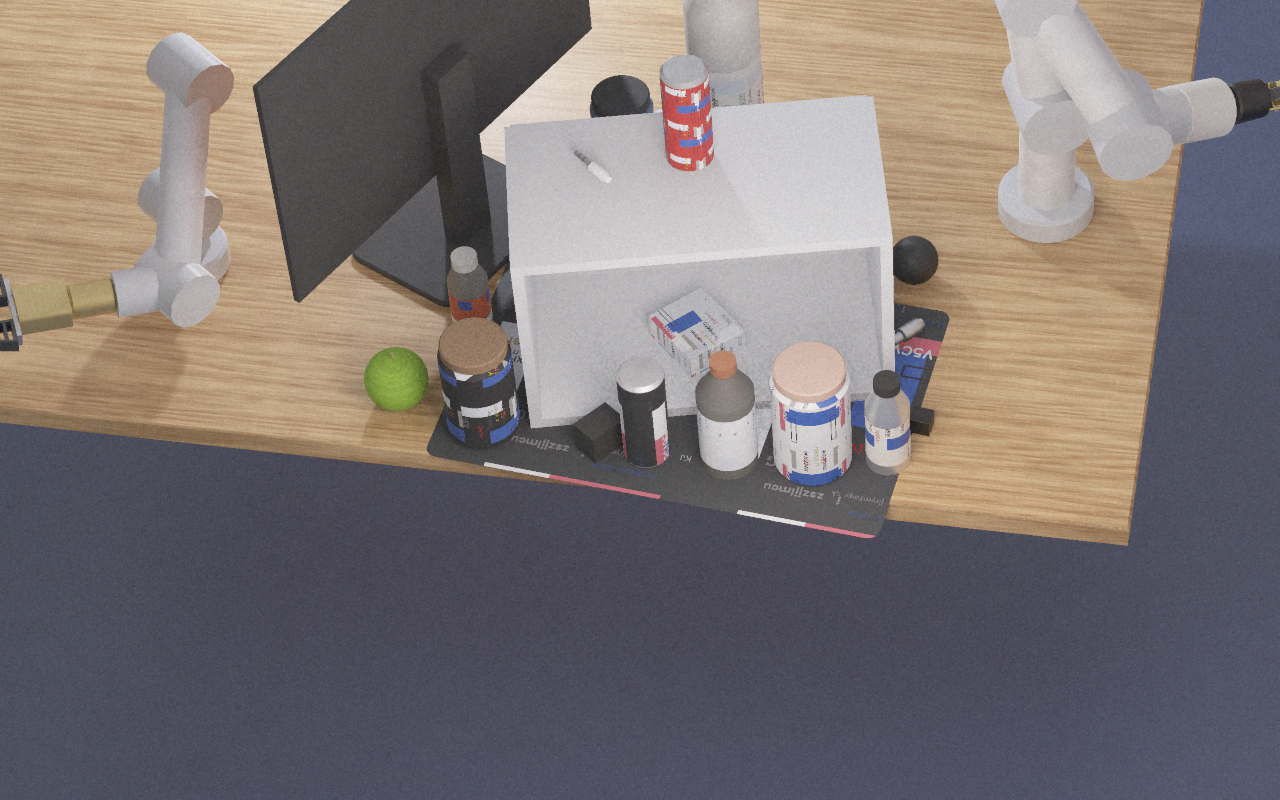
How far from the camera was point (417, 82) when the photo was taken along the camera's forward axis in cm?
419.0

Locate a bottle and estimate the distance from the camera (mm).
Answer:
(887,425), 4051 mm

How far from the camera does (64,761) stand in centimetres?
483.3

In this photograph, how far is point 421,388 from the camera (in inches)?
165.05

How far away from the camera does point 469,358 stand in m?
4.08

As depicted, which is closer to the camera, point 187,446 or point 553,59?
point 553,59

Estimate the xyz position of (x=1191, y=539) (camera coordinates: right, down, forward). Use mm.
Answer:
(736, 186, 4958)

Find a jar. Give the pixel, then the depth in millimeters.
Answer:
(478,383), 4087 millimeters

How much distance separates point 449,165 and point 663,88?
37.7 cm

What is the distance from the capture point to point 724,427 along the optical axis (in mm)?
4058

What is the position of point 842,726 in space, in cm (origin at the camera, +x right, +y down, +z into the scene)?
(26.1, 42.1, 479.1)

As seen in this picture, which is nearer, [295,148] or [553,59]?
[295,148]

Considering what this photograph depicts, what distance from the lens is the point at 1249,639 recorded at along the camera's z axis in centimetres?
484.2

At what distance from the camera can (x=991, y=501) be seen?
13.386 feet

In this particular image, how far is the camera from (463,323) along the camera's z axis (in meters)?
4.11

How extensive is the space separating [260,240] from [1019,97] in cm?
91.9

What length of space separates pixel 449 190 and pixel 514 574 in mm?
835

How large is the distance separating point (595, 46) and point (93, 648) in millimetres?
1082
